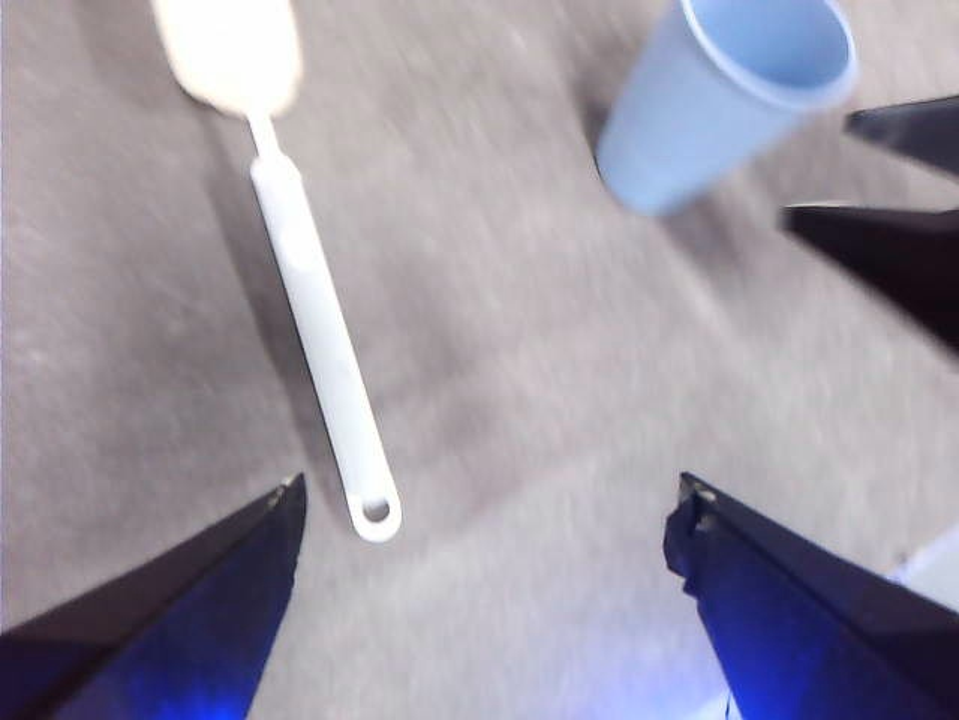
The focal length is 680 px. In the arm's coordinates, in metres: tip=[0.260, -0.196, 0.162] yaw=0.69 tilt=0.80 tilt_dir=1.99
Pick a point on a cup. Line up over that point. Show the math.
Cup: at (730, 74)
Where the gripper would land: (387, 578)
Error right in the image ≈ 0.109 m
Error up in the image ≈ 0.179 m
Image right, in the arm's axes = (cos(yaw), sin(yaw)) = (cos(0.69), sin(0.69)) = (0.771, 0.637)
Image up, in the arm's axes = (-sin(yaw), cos(yaw)) = (-0.637, 0.771)
Move = error right * image right + error up * image up = 0.109 * (0.771, 0.637) + 0.179 * (-0.637, 0.771) = (-0.030, 0.207) m
Goal = tip + move = (0.260, -0.196) + (-0.030, 0.207) = (0.230, 0.011) m
Length of the move = sqrt((-0.030)^2 + 0.207^2) = 0.209 m
Already lined up (within 0.02 m)? 0.209 >= 0.02, so no
